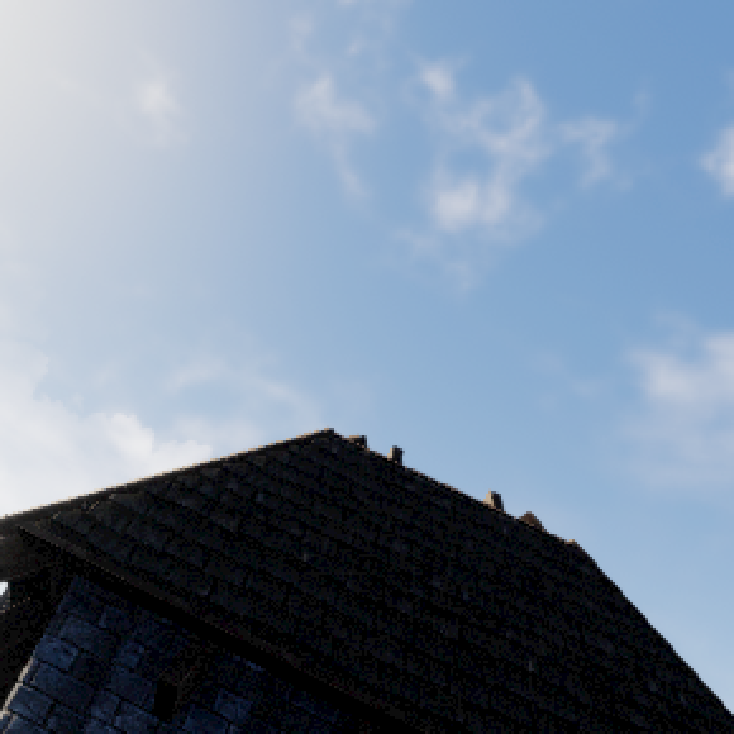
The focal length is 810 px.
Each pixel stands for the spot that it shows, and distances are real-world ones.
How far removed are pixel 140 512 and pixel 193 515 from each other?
20.1 inches

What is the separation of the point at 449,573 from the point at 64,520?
362 cm

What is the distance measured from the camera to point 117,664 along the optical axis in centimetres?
564

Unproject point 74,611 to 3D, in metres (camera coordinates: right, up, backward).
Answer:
(-2.22, -1.84, -5.89)

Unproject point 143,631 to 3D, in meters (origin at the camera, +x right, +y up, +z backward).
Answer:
(-1.66, -1.93, -5.80)

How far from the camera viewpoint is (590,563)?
9375 mm

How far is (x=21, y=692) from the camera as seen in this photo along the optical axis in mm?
5506

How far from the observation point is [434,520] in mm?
8681

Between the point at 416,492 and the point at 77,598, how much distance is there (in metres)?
4.08

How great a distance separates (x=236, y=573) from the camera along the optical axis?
6.35m

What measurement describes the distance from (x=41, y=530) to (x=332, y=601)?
2.36 meters

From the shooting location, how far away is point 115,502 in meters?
6.39

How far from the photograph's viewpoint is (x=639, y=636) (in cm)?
849

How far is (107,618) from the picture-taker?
5941 millimetres

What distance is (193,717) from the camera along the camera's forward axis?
5.64m

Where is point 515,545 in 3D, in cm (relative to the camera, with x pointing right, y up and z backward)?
(140, -183, -900)
